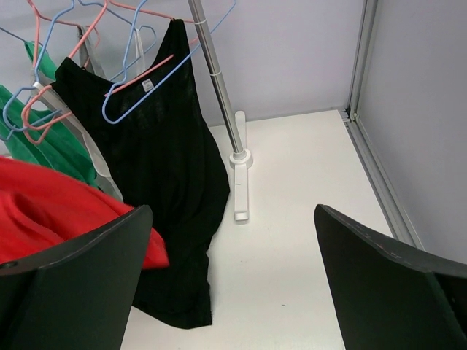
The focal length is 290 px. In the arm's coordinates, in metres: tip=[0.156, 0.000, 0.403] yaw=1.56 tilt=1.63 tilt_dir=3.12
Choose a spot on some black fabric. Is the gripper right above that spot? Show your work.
Black fabric: pixel (161, 154)
Going straight down, the gripper lands: below the image
Gap right in the image ≈ -0.181 m
Gap up in the image ≈ 0.323 m
Image right, in the arm's axes = (cos(yaw), sin(yaw)) = (cos(1.56), sin(1.56)) = (0.011, 1.000)
Image up, in the arm's axes = (-sin(yaw), cos(yaw)) = (-1.000, 0.011)
Move = gap right × image right + gap up × image up = -0.181 × (0.011, 1.000) + 0.323 × (-1.000, 0.011) = (-0.325, -0.177) m
Goal = tip + move = (0.156, 0.000) + (-0.325, -0.177) = (-0.169, -0.177) m
Length of the move = √((-0.325)² + (-0.177)²) = 0.370 m
Lined up (within 0.02 m)? 0.370 ≥ 0.02, so no
